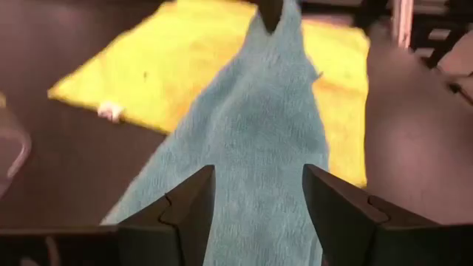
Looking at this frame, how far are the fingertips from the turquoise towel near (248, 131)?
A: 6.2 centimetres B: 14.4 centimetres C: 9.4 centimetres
C: 9.4 centimetres
